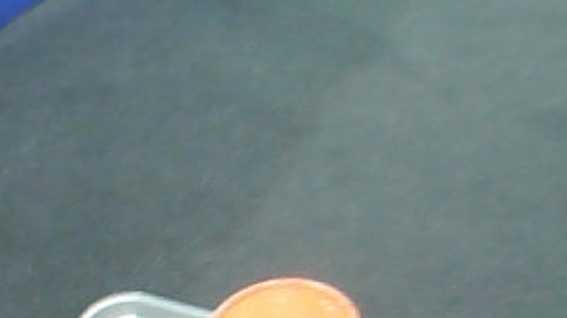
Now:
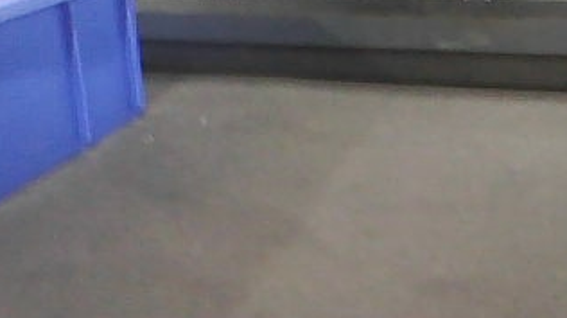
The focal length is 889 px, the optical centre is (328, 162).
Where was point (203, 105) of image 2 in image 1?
out of view
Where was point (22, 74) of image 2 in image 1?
out of view
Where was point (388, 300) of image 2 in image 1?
[492, 137]
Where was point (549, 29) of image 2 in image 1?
out of view
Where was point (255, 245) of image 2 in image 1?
[329, 62]
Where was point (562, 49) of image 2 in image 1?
out of view
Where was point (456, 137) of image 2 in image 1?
out of view
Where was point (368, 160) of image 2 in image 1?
out of view
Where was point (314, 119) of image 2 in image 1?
out of view
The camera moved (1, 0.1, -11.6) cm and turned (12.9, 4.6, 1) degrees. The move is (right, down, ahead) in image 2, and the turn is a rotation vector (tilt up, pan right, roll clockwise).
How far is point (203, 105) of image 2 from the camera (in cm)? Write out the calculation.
Match in image 1: out of view, so can't triangulate
Depth by eye ≈ 99.7 cm
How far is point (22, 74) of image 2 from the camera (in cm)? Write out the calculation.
Match in image 1: out of view, so can't triangulate
Depth by eye ≈ 77.3 cm
